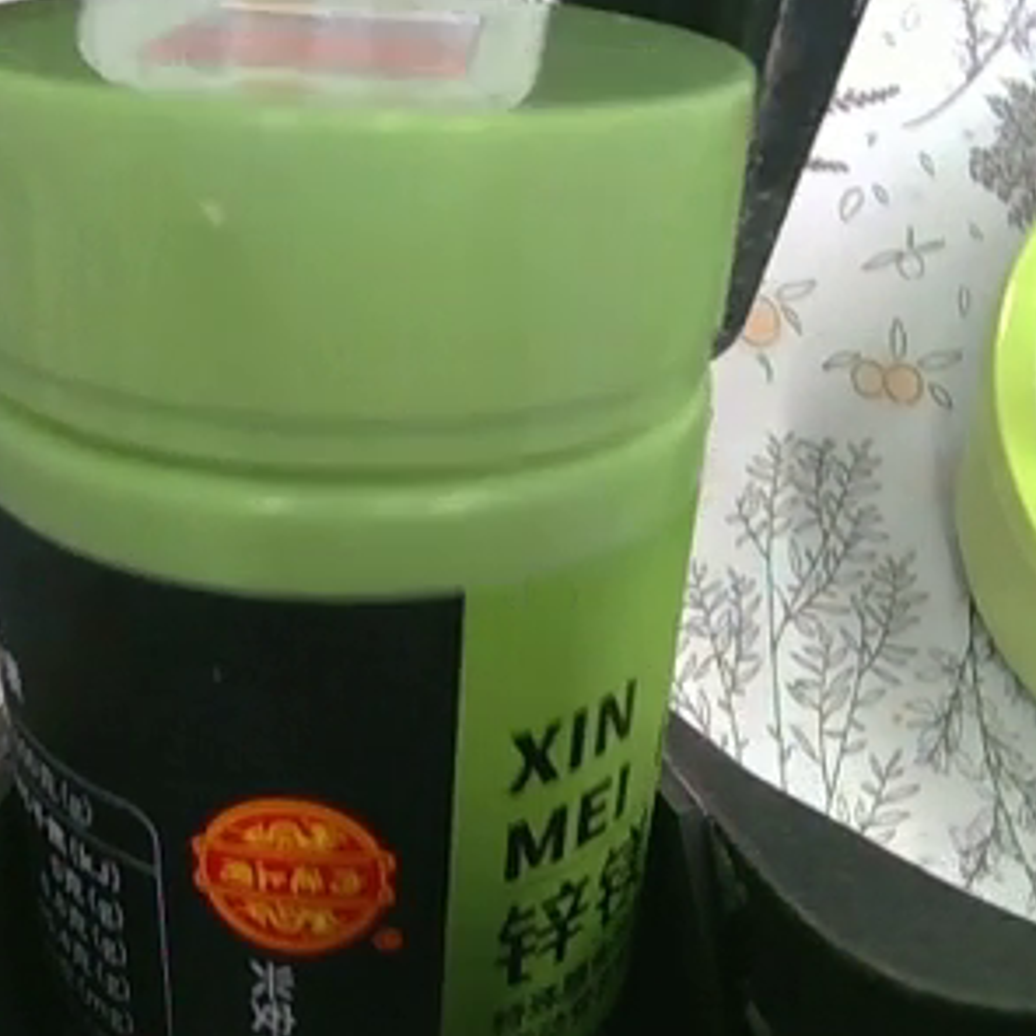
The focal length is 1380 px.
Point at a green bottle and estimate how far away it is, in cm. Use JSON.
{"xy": [341, 281], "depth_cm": 7.2}
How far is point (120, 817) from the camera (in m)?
0.090
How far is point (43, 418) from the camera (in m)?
0.082
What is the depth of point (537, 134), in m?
0.072
